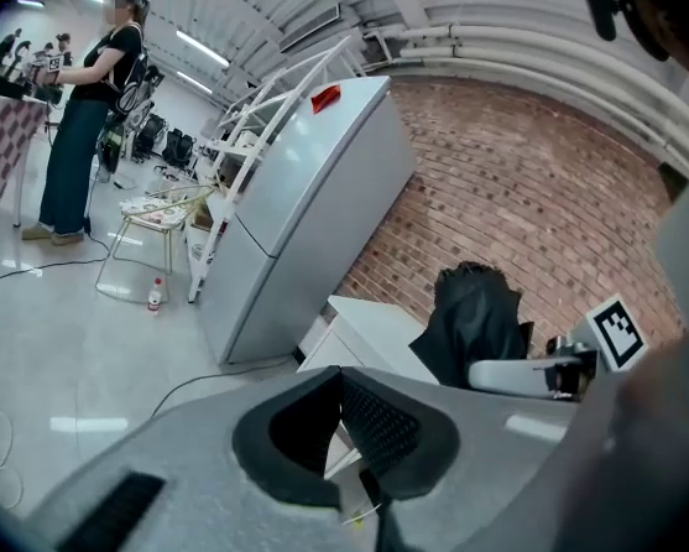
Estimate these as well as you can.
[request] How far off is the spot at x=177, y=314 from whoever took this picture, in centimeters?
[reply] Looking through the camera, the spot at x=177, y=314 is about 88.7 centimeters away.
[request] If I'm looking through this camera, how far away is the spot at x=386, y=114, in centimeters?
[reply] The camera is separated from the spot at x=386, y=114 by 63.5 centimeters.
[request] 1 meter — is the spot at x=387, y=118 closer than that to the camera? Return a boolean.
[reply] True
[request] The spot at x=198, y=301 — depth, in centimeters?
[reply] The camera is separated from the spot at x=198, y=301 by 108.9 centimeters.
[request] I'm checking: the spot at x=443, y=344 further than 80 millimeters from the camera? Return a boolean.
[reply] True
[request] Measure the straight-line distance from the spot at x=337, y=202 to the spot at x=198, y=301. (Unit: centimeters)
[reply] The spot at x=337, y=202 and the spot at x=198, y=301 sit about 114.4 centimeters from each other.
